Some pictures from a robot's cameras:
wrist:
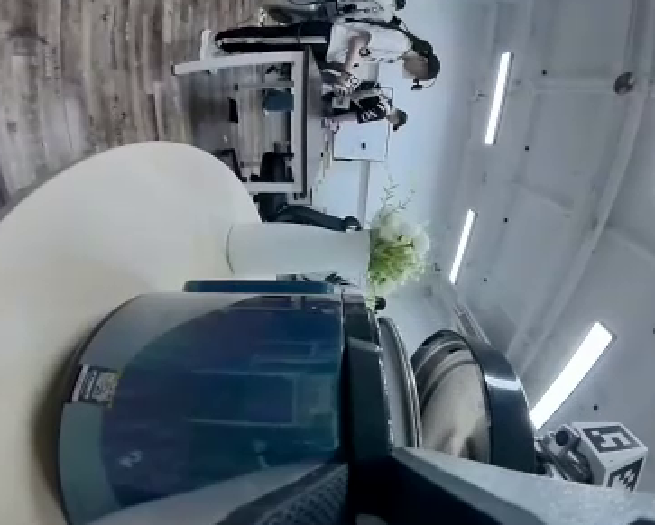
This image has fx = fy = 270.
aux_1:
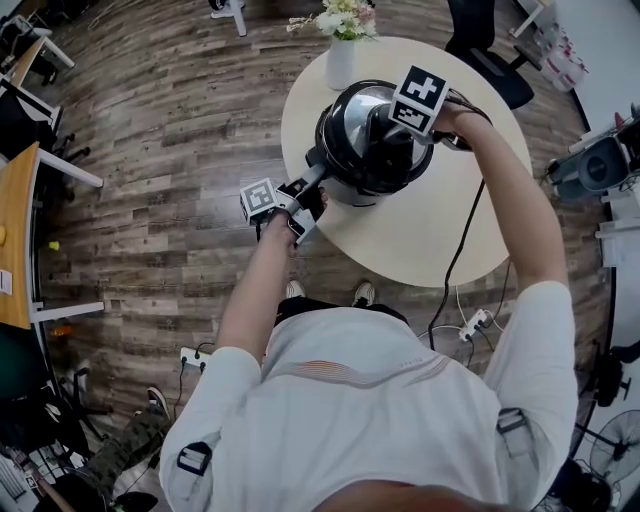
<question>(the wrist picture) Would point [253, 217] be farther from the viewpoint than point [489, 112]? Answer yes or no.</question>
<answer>no</answer>
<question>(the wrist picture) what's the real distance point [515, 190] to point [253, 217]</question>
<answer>about 4.25 meters</answer>
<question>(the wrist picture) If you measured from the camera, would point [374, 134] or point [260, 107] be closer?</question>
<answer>point [260, 107]</answer>
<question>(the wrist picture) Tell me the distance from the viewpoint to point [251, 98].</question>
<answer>about 2.85 meters</answer>
